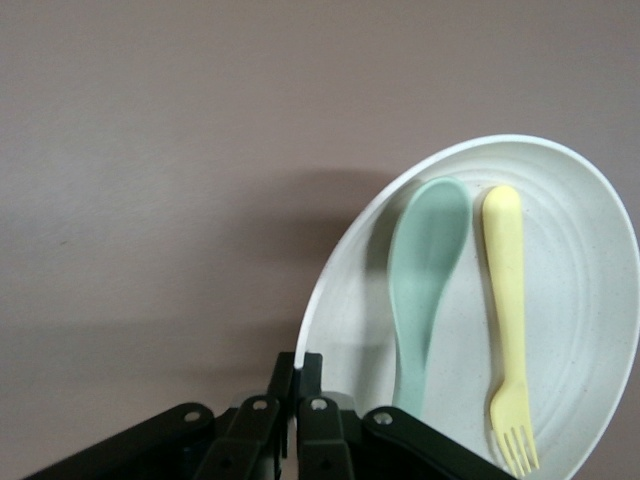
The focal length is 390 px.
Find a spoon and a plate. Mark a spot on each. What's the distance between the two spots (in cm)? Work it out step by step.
Spoon: pixel (426, 270), depth ≈ 18.6 cm
Plate: pixel (570, 299), depth ≈ 21.1 cm
Gap across the image ≈ 8.8 cm
Depth gap = 21.1 − 18.6 = 2.5 cm
Straight-line distance = √(gap across the image² + depth gap²) = √(8.8² + 2.5²) = 9.1 cm
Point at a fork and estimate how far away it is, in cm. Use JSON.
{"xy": [505, 291], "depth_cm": 19.8}
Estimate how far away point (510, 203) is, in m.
0.19
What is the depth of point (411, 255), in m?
0.18
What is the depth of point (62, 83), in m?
0.22
